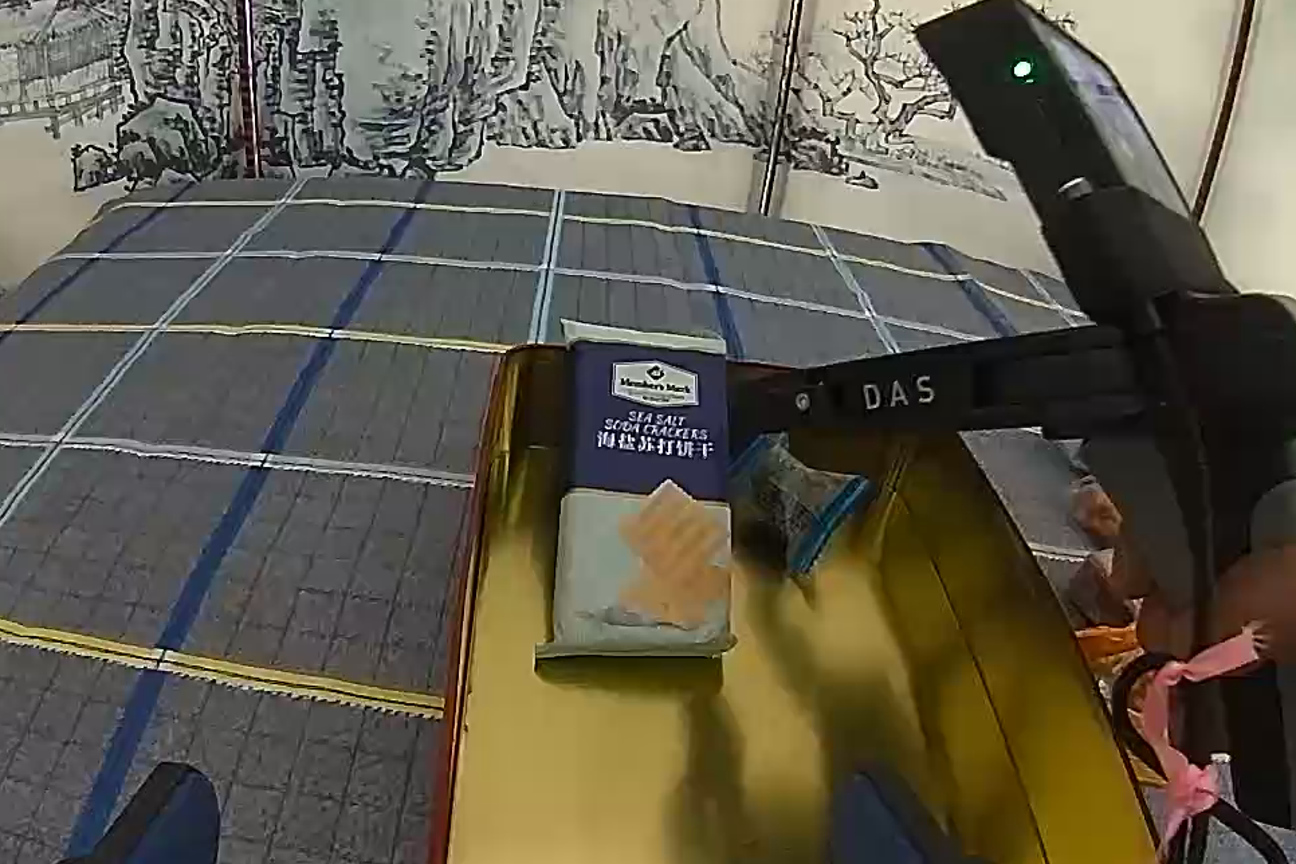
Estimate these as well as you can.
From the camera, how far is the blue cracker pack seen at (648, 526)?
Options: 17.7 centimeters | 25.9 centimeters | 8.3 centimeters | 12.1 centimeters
25.9 centimeters
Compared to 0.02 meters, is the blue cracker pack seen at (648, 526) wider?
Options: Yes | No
Yes
